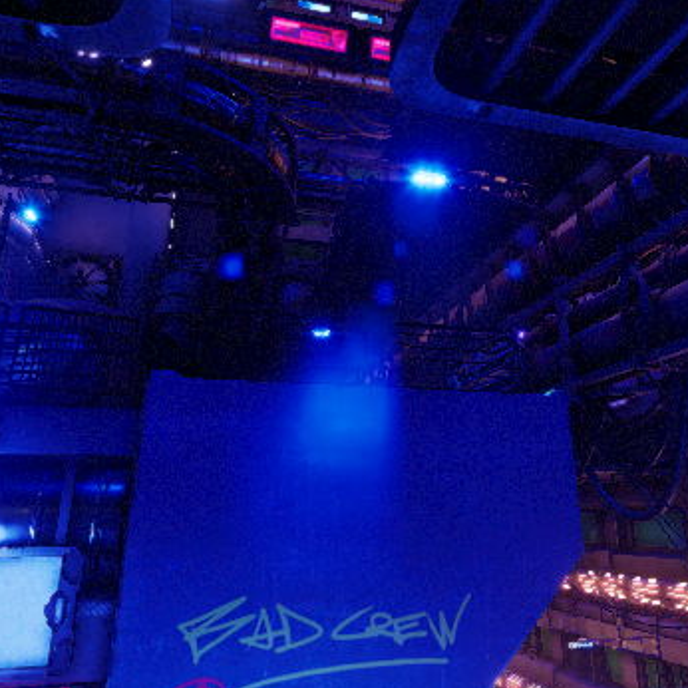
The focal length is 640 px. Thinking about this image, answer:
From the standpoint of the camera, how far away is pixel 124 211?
43558 millimetres

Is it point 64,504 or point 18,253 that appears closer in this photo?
point 64,504

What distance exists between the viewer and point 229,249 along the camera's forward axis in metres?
26.4

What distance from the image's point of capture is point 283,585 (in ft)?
32.7

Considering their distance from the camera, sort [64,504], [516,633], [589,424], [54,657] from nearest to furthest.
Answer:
[54,657] < [64,504] < [516,633] < [589,424]

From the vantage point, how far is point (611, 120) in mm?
1620

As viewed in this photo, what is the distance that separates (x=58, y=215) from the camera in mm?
42576

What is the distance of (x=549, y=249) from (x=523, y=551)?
294 inches

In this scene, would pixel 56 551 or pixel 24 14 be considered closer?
pixel 24 14

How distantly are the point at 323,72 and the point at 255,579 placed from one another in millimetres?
45082

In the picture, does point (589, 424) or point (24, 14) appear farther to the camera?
point (589, 424)

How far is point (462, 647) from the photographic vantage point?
10.3 metres

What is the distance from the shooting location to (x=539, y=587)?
10.8 meters

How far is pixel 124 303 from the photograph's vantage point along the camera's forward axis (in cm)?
4252

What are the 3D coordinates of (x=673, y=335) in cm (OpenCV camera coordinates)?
(604, -20, 1124)

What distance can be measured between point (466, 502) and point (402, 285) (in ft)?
40.6

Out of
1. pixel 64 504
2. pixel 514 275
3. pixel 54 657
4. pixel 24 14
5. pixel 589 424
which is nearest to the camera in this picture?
pixel 24 14

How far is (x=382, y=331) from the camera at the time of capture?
27.7 meters

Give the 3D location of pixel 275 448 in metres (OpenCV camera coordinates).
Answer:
(-1.03, 1.56, 10.39)

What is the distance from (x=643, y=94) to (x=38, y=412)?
1166 cm

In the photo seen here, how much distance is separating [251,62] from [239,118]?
32.2 meters

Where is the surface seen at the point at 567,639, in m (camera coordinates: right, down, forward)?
(9.49, 12.16, 27.69)

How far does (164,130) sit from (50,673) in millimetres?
14136
